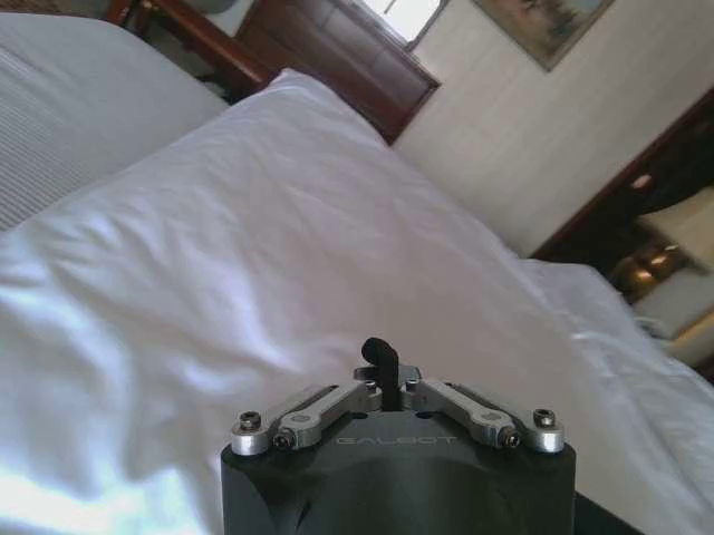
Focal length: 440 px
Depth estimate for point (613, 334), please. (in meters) approximately 1.204 meters
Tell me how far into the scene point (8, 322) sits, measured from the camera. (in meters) approximately 0.241 meters
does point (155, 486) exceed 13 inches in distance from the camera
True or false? false
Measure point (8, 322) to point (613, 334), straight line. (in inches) approximately 51.9 inches
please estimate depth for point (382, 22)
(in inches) approximately 112.4 inches
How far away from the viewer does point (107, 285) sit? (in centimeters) approximately 29.8 centimeters
